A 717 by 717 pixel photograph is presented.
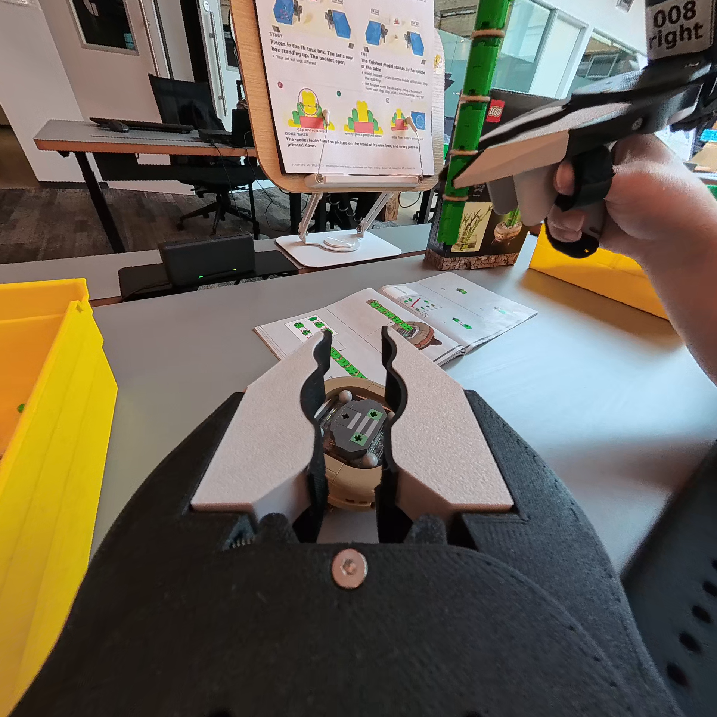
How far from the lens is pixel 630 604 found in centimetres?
17.0

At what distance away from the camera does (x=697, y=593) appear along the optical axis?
17.4cm

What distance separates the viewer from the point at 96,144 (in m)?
1.118

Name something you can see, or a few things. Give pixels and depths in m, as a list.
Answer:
- bench (582, 407): 0.318 m

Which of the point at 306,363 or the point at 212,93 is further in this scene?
the point at 212,93

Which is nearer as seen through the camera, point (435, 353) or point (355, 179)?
point (435, 353)

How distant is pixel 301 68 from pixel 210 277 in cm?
30.6

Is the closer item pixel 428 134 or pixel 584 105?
pixel 584 105

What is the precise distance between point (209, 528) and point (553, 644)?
0.060 metres

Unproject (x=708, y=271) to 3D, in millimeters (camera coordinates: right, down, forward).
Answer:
(259, -65, 223)

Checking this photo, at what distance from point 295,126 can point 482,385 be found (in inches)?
16.57

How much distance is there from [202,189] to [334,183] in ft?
8.617

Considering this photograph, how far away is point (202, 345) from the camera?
0.339 metres

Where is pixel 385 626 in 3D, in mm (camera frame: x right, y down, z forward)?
(4, 39, 44)

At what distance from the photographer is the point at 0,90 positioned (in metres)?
2.667

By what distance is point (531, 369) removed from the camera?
362mm

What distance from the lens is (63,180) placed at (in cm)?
318.2

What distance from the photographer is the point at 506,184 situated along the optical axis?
0.771ft
